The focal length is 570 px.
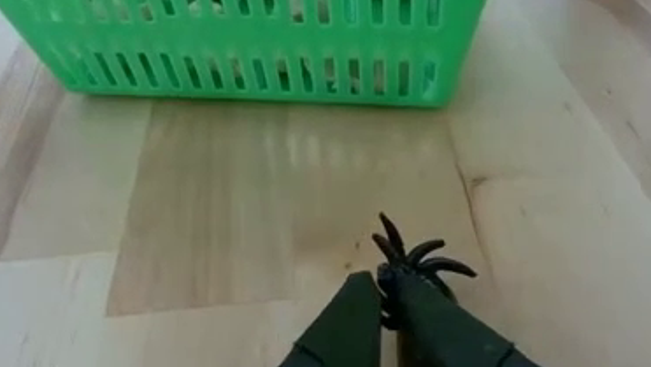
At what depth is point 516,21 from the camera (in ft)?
0.681

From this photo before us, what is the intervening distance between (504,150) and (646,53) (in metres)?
0.073

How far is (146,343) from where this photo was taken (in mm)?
121

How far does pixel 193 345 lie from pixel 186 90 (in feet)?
0.287

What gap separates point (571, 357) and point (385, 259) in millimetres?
45

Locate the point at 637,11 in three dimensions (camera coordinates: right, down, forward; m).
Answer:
(0.115, -0.063, 0.208)

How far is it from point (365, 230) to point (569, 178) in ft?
0.185

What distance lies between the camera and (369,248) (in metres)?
0.136

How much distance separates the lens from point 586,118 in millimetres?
166

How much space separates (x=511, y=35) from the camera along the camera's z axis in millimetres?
201

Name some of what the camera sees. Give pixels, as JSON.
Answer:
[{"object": "tiny black plastic spider", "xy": [411, 262]}]

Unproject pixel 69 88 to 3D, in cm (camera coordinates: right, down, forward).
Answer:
(-8.3, -3.1, 18.7)

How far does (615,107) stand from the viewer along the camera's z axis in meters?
0.168

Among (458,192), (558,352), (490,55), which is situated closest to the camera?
(558,352)

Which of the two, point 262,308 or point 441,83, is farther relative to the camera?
point 441,83

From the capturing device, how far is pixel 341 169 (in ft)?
0.513

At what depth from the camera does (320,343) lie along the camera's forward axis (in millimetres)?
76

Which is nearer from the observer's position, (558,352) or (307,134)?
(558,352)
